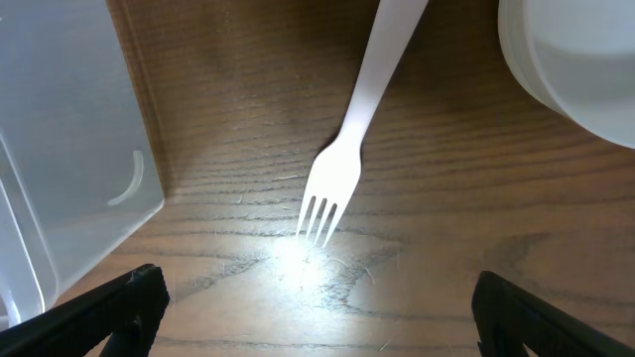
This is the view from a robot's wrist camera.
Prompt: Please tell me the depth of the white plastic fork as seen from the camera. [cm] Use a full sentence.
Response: From the lens, the white plastic fork is about 16.6 centimeters away.

